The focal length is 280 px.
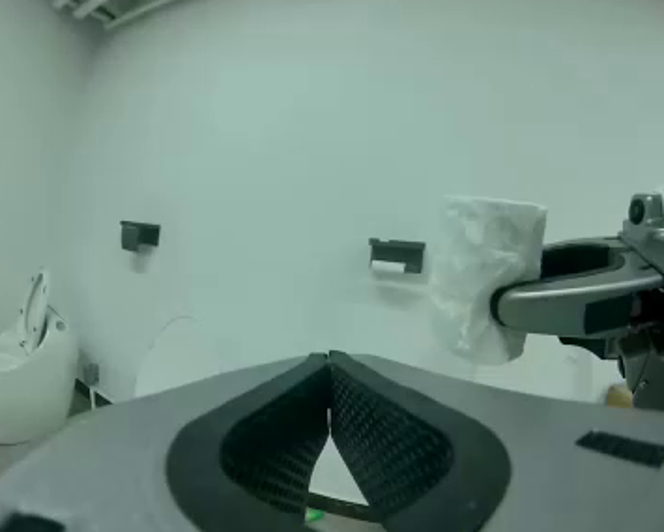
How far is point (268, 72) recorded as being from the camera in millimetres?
1044

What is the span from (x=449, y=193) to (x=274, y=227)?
25.31 inches

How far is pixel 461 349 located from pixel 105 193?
71.98 inches

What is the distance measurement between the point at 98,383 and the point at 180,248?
35.15 inches

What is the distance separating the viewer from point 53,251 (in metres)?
1.44

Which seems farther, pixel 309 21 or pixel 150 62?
pixel 150 62

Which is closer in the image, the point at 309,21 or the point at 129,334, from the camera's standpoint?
the point at 309,21

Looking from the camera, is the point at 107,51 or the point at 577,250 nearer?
the point at 577,250

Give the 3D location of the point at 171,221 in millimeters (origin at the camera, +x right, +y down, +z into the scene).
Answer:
(-739, -183, 1169)

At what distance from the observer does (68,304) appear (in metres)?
1.40

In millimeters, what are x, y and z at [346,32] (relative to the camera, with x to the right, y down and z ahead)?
(79, -987, 955)

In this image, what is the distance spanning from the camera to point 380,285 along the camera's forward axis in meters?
0.95

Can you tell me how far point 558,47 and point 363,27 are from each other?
827 millimetres

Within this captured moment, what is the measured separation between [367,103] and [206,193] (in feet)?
2.52

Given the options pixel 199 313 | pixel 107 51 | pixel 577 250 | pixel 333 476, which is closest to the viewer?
pixel 577 250

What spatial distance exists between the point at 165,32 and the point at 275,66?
3.236 ft

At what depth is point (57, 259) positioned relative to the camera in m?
1.44

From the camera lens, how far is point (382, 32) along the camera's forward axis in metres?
0.92

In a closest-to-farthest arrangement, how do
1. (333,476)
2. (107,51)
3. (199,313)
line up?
1. (333,476)
2. (199,313)
3. (107,51)

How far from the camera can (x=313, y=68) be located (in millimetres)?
995

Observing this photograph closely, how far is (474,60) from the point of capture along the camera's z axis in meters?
0.85

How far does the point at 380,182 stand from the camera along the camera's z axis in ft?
3.11

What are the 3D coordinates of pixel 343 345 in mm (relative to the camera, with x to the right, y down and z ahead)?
(40, 277, 985)
